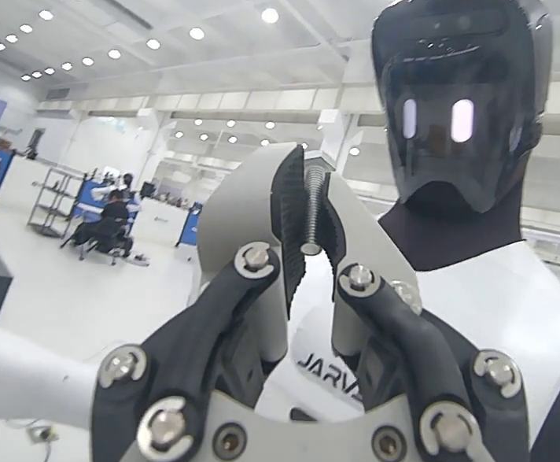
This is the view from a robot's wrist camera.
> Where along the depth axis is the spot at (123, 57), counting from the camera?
7.27 m.
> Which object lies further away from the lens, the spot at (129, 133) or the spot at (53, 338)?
The spot at (129, 133).
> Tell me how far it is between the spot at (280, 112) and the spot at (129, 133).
2.83 m.
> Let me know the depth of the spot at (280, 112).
6.88 m.
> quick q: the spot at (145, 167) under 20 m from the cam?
Yes.
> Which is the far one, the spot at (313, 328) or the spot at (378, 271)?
The spot at (313, 328).
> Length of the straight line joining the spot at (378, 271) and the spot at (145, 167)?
7.21 m.
